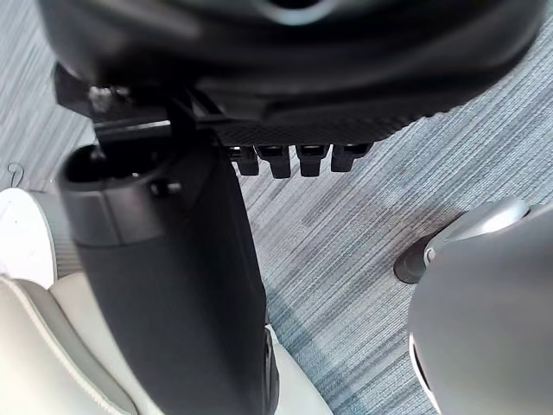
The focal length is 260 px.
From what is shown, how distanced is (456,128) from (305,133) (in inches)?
23.09

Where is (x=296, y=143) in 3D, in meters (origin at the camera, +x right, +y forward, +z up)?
(0.004, 0.077, 0.020)

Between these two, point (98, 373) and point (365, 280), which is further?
point (365, 280)

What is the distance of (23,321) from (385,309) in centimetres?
57.6

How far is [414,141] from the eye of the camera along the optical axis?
55.2cm

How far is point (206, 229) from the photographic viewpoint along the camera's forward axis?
0.053 m

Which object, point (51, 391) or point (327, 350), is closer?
point (51, 391)

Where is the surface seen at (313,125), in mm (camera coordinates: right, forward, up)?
(7, 60, 19)

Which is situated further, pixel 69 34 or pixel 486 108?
pixel 486 108

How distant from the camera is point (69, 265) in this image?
676 millimetres

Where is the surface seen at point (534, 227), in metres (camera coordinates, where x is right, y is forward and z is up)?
(0.146, 0.150, -0.010)

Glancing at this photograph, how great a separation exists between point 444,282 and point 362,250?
401mm

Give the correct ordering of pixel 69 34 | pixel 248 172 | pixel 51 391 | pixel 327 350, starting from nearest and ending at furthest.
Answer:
pixel 69 34 → pixel 248 172 → pixel 51 391 → pixel 327 350

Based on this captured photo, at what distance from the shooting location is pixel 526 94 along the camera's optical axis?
0.476 meters

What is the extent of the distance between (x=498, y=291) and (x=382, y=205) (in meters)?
0.437

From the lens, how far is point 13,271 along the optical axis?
695 mm

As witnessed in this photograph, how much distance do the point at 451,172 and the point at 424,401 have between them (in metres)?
0.446

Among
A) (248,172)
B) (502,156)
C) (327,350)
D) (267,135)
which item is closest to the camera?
(267,135)

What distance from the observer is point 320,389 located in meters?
0.584

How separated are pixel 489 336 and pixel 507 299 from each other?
22 millimetres

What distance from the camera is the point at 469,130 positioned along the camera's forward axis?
20.09 inches

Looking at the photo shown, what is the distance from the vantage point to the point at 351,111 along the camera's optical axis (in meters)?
0.054

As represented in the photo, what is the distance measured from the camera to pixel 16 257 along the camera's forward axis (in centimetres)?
69.6
